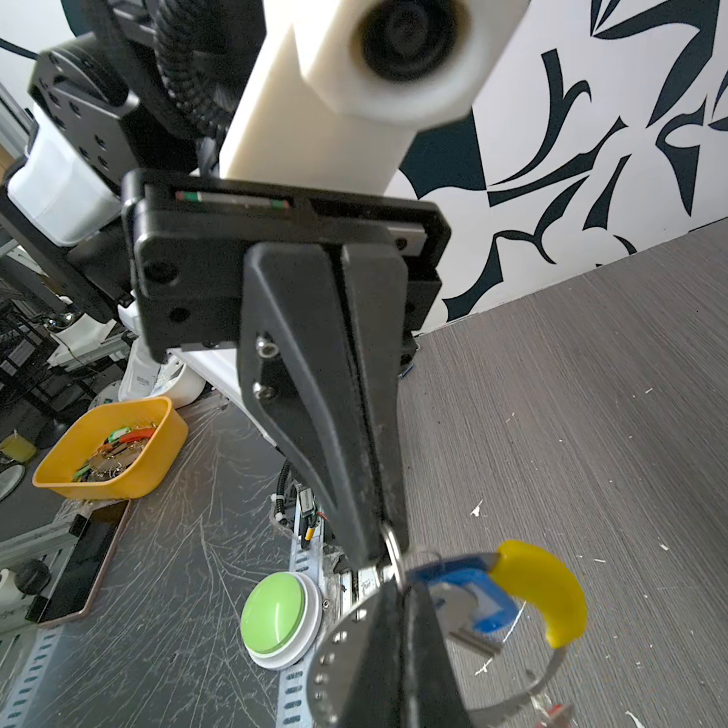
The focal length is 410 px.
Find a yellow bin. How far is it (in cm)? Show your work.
Position in the image: (139, 413)
Edges: (42, 461), (184, 442)
Span in the image = √((184 - 42)² + (461 - 442)²) = 143 px
Physical span ≈ 25.6 cm
Depth = focal length · physical span / span in the image = 410 · 25.6 / 143 = 73.4 cm
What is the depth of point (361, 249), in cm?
11.8
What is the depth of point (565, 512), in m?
0.424
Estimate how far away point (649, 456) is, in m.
0.434
